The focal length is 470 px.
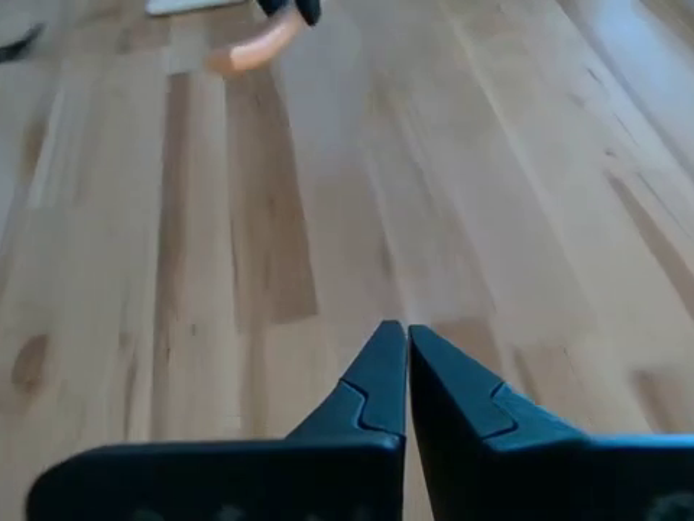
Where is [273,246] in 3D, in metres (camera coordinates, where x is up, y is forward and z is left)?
(0.008, 0.271, 0.041)

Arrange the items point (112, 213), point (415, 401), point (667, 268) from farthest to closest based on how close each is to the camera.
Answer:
point (112, 213) → point (667, 268) → point (415, 401)

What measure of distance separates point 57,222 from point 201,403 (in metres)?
0.162

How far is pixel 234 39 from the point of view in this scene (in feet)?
1.252

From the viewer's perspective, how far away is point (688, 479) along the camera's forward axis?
3.5 cm

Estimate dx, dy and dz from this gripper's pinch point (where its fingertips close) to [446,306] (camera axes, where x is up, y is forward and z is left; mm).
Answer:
(-5, 130, -35)

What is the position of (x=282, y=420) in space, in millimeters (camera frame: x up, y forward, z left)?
(-74, 219, 30)

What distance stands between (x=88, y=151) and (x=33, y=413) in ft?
0.590

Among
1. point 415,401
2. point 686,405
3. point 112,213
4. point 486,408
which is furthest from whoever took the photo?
point 112,213

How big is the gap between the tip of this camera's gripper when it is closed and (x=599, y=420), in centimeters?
14.3

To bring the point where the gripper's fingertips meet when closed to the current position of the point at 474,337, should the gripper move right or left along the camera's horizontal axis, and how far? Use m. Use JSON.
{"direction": "right", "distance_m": 0.047}

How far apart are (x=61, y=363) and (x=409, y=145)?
23.2 cm

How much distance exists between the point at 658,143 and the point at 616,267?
3.85 inches

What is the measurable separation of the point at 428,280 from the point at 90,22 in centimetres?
38.6

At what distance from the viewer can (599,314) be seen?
22.6 centimetres

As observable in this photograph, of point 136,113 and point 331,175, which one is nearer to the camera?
point 331,175

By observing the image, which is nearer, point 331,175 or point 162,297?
point 162,297

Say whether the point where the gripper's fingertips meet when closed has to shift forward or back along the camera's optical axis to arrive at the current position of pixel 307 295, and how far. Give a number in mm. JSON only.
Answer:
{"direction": "forward", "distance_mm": 143}

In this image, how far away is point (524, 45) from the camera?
0.339m

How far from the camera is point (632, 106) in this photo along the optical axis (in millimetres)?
295

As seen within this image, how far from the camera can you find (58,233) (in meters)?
0.296

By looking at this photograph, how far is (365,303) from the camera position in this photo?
0.245 metres

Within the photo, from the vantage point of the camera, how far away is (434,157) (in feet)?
0.957

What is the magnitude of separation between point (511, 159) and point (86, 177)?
0.276 meters

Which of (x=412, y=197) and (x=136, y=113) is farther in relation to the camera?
(x=136, y=113)

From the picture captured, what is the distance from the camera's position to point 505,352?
0.223 metres

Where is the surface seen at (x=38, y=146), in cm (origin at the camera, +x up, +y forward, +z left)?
(8.0, 34.0, 21.8)
